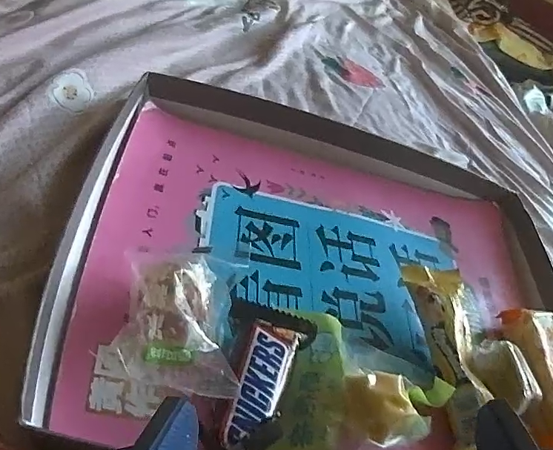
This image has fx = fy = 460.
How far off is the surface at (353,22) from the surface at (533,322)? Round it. approximately 0.51 m
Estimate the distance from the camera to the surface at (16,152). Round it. approximately 0.22 m
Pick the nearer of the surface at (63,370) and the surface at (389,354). the surface at (63,370)
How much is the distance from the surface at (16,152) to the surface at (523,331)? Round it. approximately 0.32 m
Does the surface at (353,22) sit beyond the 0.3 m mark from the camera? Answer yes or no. yes
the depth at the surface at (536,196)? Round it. approximately 0.42 m
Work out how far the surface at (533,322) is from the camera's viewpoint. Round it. approximately 0.25 m
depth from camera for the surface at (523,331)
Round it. approximately 0.25 m
